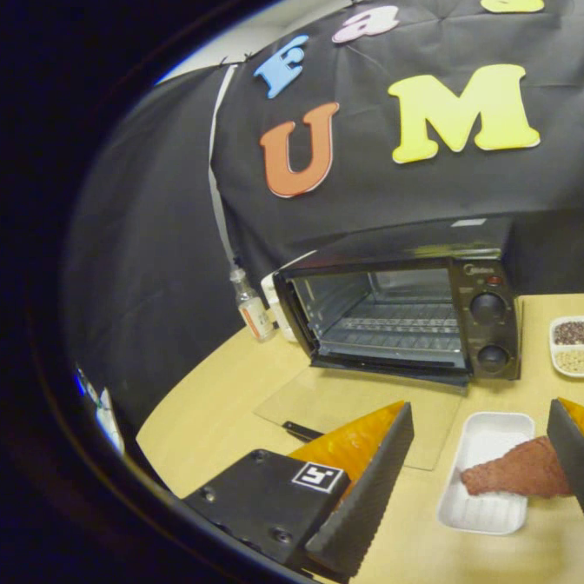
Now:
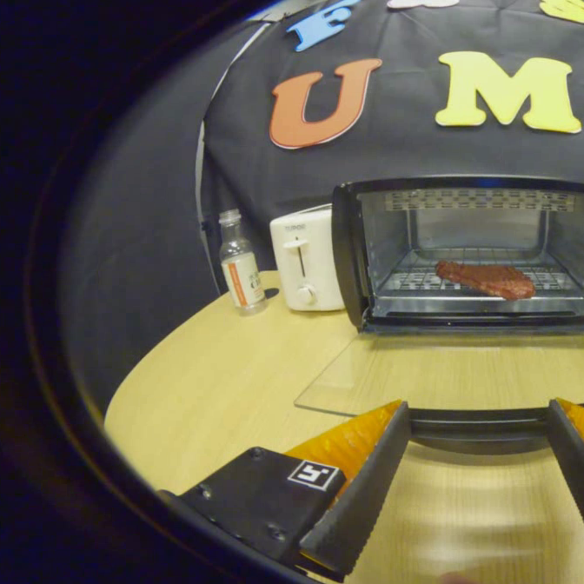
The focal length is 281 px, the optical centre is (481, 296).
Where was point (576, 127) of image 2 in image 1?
[534, 139]
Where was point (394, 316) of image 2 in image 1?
[333, 355]
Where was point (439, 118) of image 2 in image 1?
[396, 157]
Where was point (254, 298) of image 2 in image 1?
[264, 330]
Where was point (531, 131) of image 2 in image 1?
[486, 153]
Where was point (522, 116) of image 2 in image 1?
[474, 140]
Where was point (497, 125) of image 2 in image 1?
[451, 154]
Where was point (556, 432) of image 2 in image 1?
on the gripper
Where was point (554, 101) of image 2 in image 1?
[508, 114]
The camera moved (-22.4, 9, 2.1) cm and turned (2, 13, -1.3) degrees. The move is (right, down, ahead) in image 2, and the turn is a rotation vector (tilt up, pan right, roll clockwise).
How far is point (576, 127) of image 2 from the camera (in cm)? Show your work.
Match in image 1: (534, 139)
Lens distortion: too large to triangulate
Depth ≈ 52.8 cm
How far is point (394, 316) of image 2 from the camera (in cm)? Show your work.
Match in image 1: (333, 355)
Lens distortion: too large to triangulate
Depth ≈ 30.3 cm
